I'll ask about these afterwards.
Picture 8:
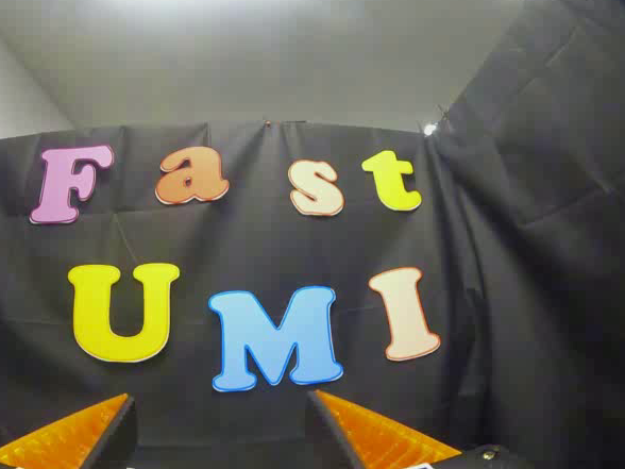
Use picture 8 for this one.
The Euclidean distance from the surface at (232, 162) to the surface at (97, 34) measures 1.577 m.
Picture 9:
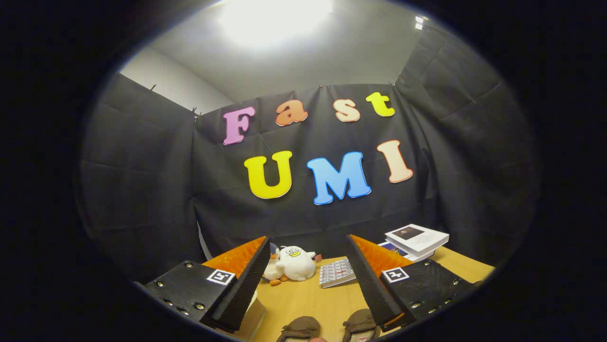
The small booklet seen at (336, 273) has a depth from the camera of 0.479 m.
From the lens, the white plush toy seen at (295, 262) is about 0.538 m away.
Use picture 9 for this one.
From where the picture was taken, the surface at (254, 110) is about 1.083 m away.
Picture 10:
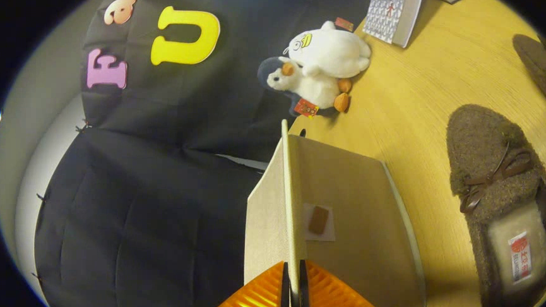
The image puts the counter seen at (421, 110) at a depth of 0.250 m.
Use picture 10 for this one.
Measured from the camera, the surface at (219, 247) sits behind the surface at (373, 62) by 0.464 m.
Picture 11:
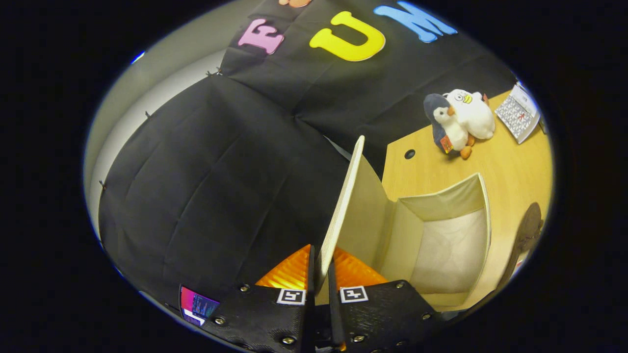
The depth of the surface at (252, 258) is 0.689 m.
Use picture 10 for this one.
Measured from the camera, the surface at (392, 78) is 0.323 m away.
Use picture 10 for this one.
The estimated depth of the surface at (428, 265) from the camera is 0.168 m.
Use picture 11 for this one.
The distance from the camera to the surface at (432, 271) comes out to 0.250 m.
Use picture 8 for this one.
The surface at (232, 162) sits 1.117 m from the camera.
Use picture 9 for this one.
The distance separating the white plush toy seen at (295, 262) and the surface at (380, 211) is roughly 0.594 m.
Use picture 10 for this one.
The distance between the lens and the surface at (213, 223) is 0.914 m.
